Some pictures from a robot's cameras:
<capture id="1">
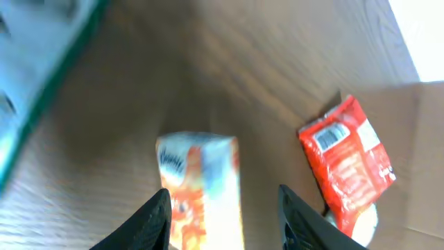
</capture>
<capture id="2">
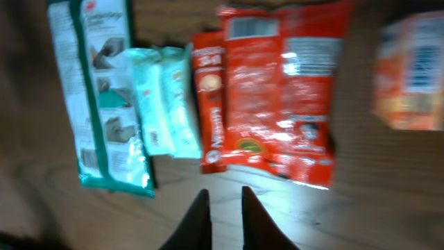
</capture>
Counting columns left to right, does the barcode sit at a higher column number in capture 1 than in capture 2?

Yes.

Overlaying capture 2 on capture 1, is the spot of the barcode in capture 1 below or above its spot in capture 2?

Below.

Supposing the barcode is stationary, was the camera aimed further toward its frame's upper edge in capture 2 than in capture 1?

No.

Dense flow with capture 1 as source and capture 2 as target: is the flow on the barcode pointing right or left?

Left.

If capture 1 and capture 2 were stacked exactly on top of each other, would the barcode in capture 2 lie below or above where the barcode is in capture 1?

Above.

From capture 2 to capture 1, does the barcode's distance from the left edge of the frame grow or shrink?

Grow.

